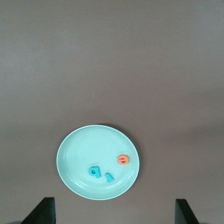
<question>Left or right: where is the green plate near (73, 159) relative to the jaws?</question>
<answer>left</answer>
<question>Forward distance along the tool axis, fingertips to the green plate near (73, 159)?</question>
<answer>0.344 m</answer>
